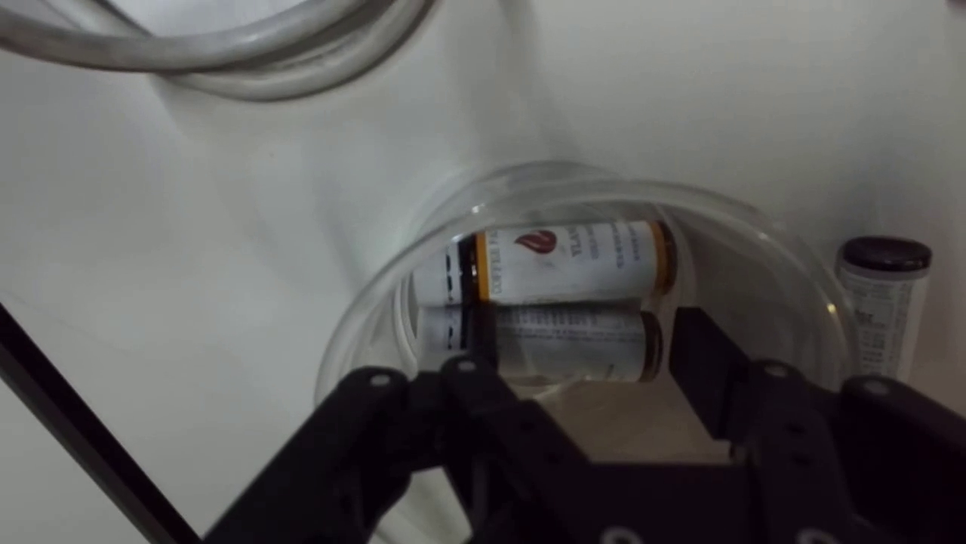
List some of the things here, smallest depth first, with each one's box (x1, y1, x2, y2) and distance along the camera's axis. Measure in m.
coiled grey cable: [0, 0, 426, 100]; 0.154 m
small labeled bottle: [412, 221, 678, 306]; 0.161 m
small labeled bottle: [417, 304, 663, 385]; 0.168 m
small labeled bottle: [837, 236, 932, 382]; 0.175 m
clear plastic container: [316, 162, 856, 542]; 0.191 m

